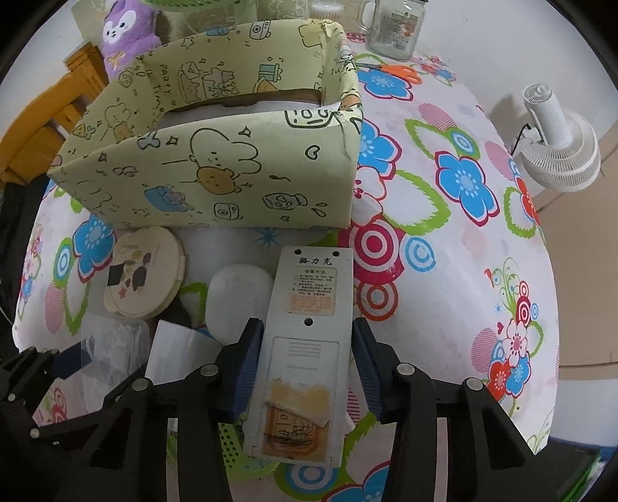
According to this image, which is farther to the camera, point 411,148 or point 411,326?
point 411,148

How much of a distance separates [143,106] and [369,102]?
240 mm

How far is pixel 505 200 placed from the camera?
0.186m

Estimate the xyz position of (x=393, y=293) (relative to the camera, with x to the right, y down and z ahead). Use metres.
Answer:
(0.060, 0.021, 0.158)

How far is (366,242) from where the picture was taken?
0.554 ft

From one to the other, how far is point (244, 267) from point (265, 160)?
77 millimetres

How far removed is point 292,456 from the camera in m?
0.079

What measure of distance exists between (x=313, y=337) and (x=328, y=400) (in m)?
0.032

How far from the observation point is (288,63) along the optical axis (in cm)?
15.5

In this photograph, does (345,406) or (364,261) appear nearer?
(345,406)

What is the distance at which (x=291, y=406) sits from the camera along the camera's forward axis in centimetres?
9.3

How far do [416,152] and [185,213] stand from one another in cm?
20.9

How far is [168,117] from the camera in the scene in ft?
0.631

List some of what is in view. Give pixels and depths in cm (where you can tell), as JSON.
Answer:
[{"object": "white block", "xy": [173, 350], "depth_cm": 10.3}, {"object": "white oval case", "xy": [237, 297], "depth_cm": 14.1}, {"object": "white remote", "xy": [305, 347], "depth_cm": 10.9}, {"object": "pale green cartoon-print box", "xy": [217, 169], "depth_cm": 9.6}, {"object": "flowered cloth", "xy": [455, 200], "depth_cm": 18.2}, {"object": "glass mug", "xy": [393, 26]}]

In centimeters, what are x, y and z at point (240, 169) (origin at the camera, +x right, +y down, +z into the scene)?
(-2.9, -4.2, 9.6)

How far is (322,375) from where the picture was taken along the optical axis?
0.101m

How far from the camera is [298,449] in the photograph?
3.17 inches
